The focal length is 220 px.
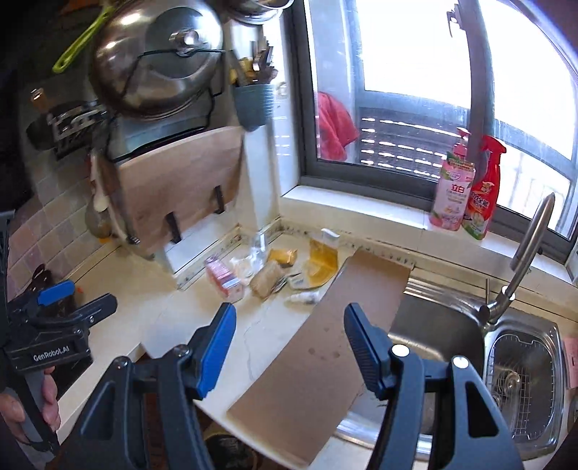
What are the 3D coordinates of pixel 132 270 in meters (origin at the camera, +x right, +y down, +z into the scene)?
(-0.549, 0.076, 0.624)

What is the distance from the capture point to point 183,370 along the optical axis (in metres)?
0.07

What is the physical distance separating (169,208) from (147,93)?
9.82 inches

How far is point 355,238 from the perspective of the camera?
611 mm

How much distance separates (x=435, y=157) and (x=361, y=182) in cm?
26.2

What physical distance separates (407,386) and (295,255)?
0.54 metres

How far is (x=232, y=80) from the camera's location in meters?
0.38

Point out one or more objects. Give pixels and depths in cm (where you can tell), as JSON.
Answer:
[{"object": "whole faucet", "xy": [520, 260]}, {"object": "red spray bottle", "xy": [482, 192]}, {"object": "pink soap bottle", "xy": [453, 195], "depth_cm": 42.0}, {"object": "red cloth", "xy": [336, 127]}, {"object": "steel pot lid", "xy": [159, 62]}]

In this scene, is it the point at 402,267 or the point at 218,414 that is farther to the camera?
the point at 402,267

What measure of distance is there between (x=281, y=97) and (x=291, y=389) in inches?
28.23

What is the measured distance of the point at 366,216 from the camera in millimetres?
565

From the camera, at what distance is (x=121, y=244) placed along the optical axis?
29.92 inches

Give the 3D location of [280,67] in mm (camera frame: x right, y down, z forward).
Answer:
(-27, -523, 477)

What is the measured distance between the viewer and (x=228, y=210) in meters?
0.65

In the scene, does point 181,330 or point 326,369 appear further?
point 181,330

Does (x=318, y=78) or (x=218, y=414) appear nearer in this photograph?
(x=218, y=414)

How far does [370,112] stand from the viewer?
21.68 inches

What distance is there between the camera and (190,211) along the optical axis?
48.3 cm
